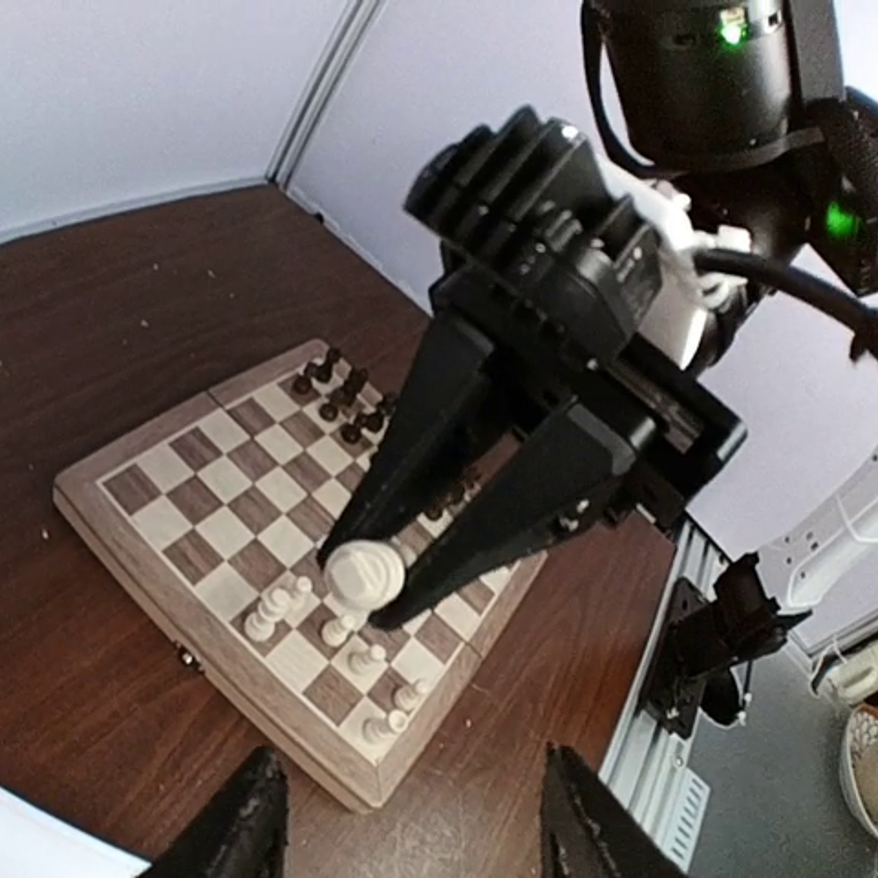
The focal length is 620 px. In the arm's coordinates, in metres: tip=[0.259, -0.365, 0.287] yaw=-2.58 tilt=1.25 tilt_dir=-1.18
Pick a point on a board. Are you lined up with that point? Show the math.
Board: at (213, 503)
Spot straight below the gripper: (182, 871)
Offset right in the picture: about -0.029 m, after correcting for the viewing angle (in raw pixels, the point is right of the landing spot)
Offset up in the picture: about 0.230 m
Picture right, in the arm's axes = (cos(yaw), sin(yaw)) = (cos(-2.58), sin(-2.58)) = (-0.846, -0.533)
Picture up, in the arm's axes = (-sin(yaw), cos(yaw)) = (0.533, -0.846)
Move = offset right * picture right + offset up * picture up = -0.029 * (-0.846, -0.533) + 0.230 * (0.533, -0.846) = (0.147, -0.179) m
Target = tip + move = (0.259, -0.365) + (0.147, -0.179) = (0.406, -0.544) m
Distance to move = sqrt(0.147^2 + (-0.179)^2) = 0.232 m
Lined up (within 0.02 m)? 0.232 >= 0.02, so no
